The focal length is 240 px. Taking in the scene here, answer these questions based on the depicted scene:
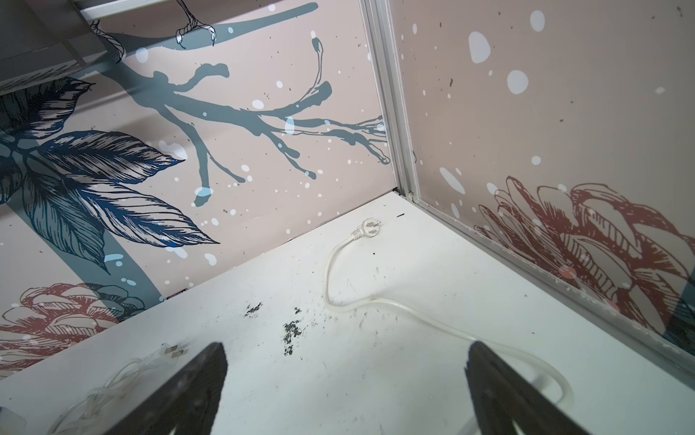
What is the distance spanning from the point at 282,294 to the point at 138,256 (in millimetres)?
306

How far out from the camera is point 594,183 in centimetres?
23.4

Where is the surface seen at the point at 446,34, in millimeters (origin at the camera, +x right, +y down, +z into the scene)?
(131, -218, 319)

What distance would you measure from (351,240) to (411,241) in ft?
0.36

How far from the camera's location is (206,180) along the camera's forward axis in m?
0.46

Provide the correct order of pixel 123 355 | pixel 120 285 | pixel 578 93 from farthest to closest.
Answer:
pixel 120 285 > pixel 123 355 > pixel 578 93

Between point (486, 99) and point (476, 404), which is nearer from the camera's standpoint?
point (476, 404)

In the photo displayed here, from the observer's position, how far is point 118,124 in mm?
391

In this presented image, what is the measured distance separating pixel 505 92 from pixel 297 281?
372mm

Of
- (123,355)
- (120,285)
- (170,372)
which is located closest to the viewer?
(170,372)

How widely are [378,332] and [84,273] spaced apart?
537 mm

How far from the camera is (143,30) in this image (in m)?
0.36

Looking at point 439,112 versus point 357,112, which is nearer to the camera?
point 439,112

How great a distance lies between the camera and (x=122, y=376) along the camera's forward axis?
347 mm

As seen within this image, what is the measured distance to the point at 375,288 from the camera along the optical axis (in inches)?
13.54

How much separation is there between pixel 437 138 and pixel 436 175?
0.08m

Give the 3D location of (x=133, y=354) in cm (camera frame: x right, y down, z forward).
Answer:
(-33.0, 20.5, 37.8)

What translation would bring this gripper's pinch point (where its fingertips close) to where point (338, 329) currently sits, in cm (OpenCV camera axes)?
(-0.9, 8.6, 21.3)

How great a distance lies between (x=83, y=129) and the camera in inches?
14.91

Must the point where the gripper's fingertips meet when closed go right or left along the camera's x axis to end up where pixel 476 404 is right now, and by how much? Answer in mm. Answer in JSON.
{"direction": "right", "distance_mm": 47}

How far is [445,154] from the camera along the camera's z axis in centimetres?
42.7

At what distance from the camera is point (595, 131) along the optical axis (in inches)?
8.45

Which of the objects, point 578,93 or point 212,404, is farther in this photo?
point 578,93

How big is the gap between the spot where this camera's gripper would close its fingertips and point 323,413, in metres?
0.19

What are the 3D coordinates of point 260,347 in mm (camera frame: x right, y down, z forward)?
(-113, 164, 320)

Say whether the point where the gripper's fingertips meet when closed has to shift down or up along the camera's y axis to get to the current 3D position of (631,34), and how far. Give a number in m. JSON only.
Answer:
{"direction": "up", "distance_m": 0.168}

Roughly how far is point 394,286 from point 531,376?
0.16 m
